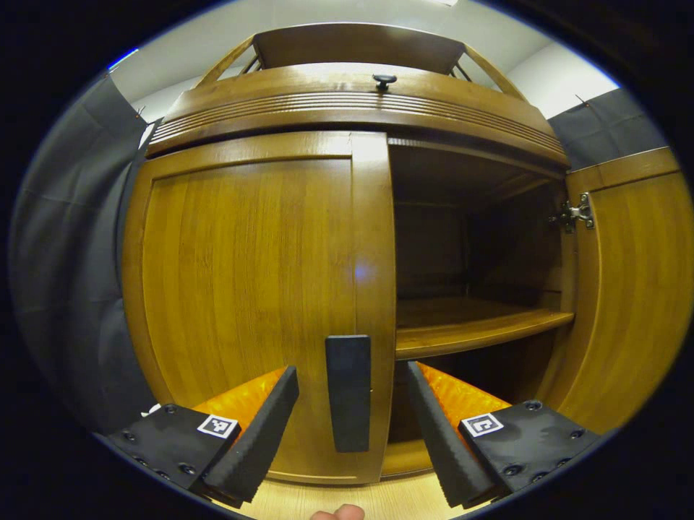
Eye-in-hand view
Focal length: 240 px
Operator: Guess how far the shoe cabinet at (x=265, y=289) is from the lens.
Robot: approx. 0.19 m
Operator: For the log: distance between the shoe cabinet at (x=265, y=289) and the point at (x=512, y=134)?
Robot: approx. 0.35 m
Operator: Checking: how far is the point at (x=390, y=355) from my camera right now?
Robot: approx. 0.19 m
Operator: How far away does the point at (x=512, y=134) sit from the point where this was shot?
Robot: approx. 0.19 m
Operator: Find the depth of the point at (x=329, y=276).
Robot: approx. 0.19 m
